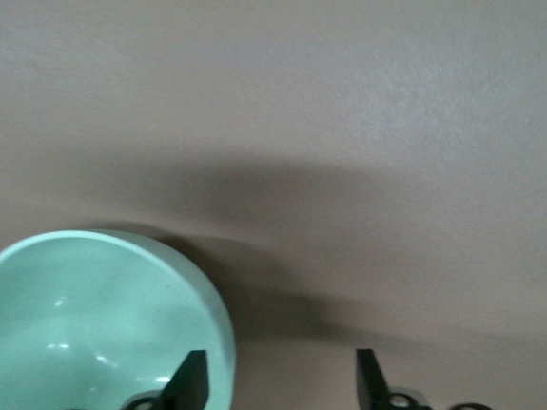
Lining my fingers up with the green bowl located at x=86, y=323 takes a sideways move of 12.4 cm to the left.
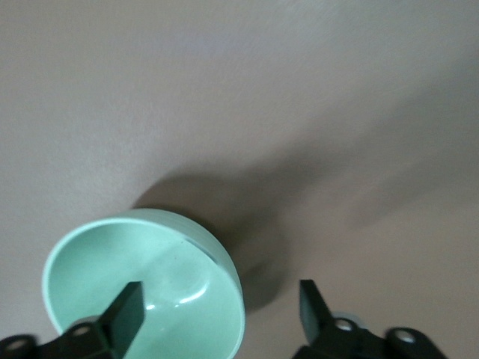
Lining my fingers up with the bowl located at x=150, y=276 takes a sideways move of 6.0 cm to the left.
